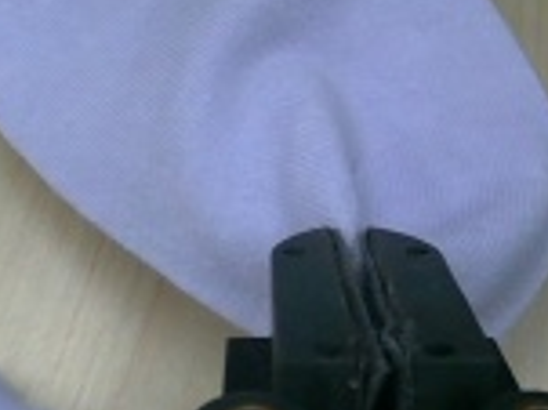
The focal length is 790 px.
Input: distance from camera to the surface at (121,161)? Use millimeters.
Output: Depth: 122 millimeters.
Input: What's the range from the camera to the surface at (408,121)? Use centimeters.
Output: Depth: 12.8 centimeters.
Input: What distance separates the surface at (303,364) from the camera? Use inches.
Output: The camera is 3.0 inches from the surface at (303,364).
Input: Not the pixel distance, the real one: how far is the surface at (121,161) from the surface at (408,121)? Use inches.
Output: Best guess: 1.8 inches.
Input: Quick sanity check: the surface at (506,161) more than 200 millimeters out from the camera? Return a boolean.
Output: False
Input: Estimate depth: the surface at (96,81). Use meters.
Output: I'd say 0.131 meters.
